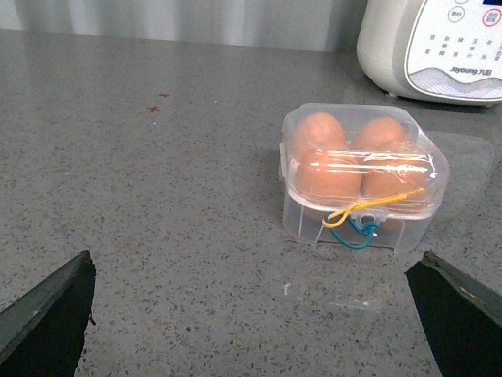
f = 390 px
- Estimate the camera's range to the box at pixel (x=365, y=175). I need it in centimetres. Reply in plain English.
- I'd say 23.3cm.
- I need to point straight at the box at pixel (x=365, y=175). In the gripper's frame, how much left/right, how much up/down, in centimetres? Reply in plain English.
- It's 8.1cm right and 4.3cm down.
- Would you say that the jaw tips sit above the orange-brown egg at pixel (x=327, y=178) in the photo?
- No.
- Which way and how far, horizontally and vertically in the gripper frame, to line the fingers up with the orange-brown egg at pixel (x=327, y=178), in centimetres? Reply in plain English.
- The gripper should go 5.8cm right and 4.4cm down.
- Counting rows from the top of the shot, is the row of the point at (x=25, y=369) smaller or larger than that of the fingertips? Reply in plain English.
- The row number is larger for the point at (x=25, y=369).
